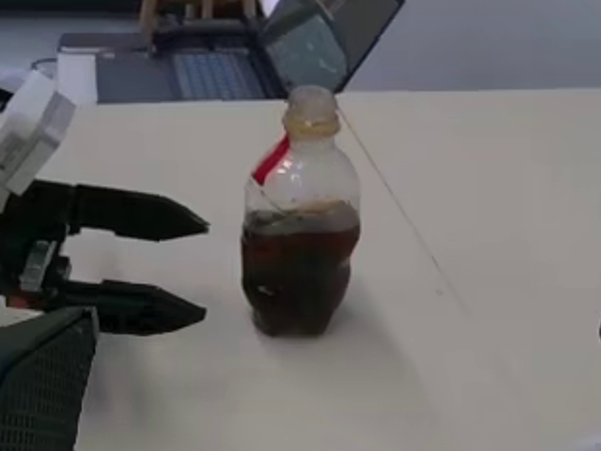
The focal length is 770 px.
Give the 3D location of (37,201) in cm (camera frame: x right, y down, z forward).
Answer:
(-12.6, -1.1, 36.5)

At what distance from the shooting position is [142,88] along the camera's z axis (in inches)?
41.12

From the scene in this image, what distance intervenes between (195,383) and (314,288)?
86mm

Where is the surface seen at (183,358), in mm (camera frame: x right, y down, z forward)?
(-67, 77, 435)

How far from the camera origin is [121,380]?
41.7cm

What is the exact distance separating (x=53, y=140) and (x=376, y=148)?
37.9 centimetres

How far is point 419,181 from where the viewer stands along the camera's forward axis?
63.0cm

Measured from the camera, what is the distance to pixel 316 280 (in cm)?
43.7

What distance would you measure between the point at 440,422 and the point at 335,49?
62.0 centimetres

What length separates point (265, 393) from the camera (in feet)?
1.38

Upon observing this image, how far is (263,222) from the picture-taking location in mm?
417

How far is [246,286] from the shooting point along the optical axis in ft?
1.47

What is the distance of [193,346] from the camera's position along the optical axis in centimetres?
44.4

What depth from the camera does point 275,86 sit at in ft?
3.37

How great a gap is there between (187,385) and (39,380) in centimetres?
34.7

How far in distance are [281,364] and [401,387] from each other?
7.0cm

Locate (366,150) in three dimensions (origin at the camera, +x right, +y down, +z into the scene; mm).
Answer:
(56, -64, 668)
